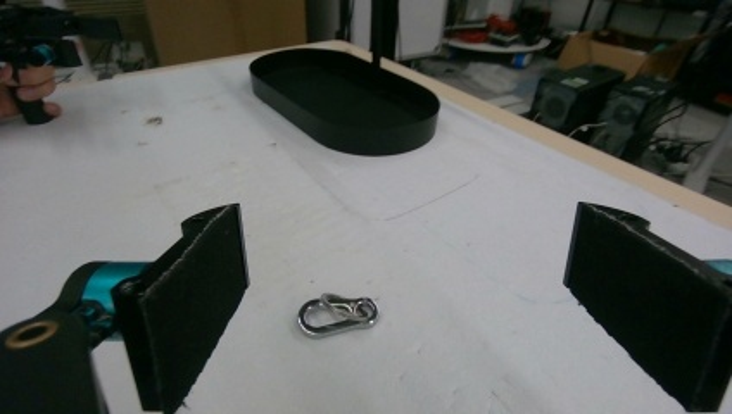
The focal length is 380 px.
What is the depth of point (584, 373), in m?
0.203
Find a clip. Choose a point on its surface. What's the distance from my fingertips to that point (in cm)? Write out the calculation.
Where the fingertips would meet: pixel (395, 228), depth ≈ 11.2 cm
Clip: pixel (337, 314), depth ≈ 22.9 cm
Forward = object depth - fingertip depth = 22.9 - 11.2 = 11.7 cm
Right of the fingertips ≈ -2.6 cm
Down from the fingertips ≈ 6.0 cm
Straight-line distance = sqrt(forward^2 + right^2 + down^2) = sqrt(11.7^2 + (-2.6)^2 + 6.0^2) = 13.4 cm
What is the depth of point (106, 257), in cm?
26.2
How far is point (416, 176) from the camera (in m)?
0.354
